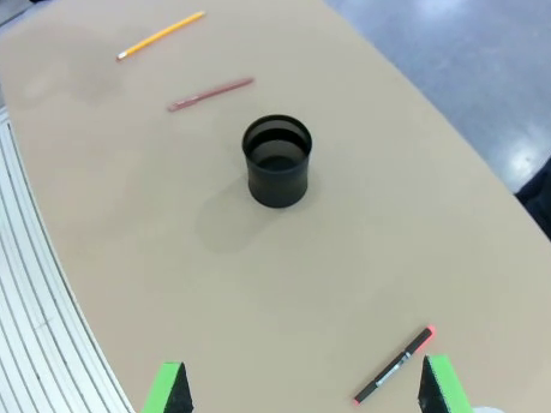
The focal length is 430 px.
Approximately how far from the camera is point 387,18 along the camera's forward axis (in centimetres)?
209.4

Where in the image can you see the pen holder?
[276, 162]

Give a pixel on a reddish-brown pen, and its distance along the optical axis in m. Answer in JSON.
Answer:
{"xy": [210, 94], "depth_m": 0.671}

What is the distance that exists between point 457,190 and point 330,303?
0.251 metres

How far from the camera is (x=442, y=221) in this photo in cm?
57.3

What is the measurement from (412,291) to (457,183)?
182 millimetres

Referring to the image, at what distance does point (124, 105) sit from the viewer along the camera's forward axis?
67.0 centimetres

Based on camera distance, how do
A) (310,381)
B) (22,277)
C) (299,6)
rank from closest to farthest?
(310,381), (22,277), (299,6)

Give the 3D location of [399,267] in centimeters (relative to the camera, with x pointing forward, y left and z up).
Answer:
(54.7, -16.0, -7.7)

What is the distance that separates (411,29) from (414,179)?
1779mm

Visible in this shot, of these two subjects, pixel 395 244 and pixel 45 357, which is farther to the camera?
pixel 45 357

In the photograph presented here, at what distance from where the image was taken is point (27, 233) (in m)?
0.723

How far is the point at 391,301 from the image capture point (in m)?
0.528

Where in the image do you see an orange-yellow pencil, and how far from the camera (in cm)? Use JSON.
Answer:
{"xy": [162, 34], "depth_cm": 73.3}

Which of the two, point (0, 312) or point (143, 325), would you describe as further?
point (0, 312)

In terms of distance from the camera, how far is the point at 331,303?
0.530m

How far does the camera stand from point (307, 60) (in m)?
0.700

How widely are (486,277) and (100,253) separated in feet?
1.728

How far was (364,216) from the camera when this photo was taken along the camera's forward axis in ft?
1.897

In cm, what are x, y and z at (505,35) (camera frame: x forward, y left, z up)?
(208.2, -126.5, 98.7)
